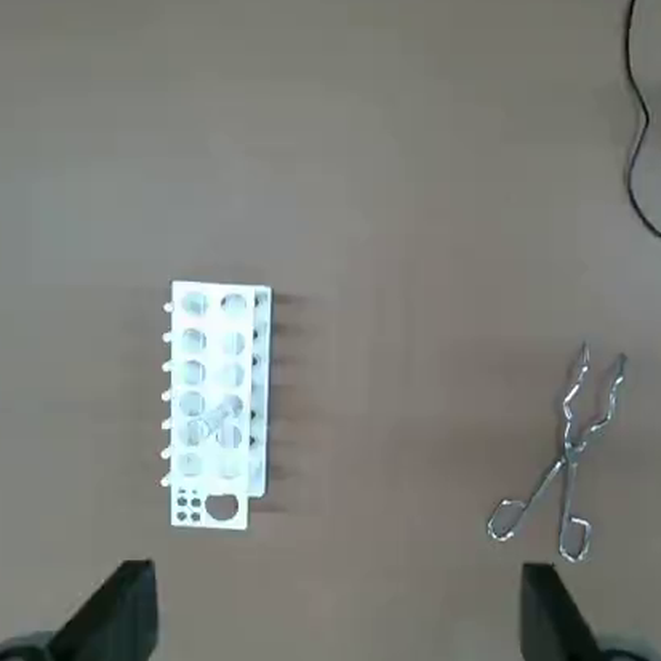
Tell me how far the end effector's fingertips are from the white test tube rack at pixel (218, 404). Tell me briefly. Looks like 41.5 cm.
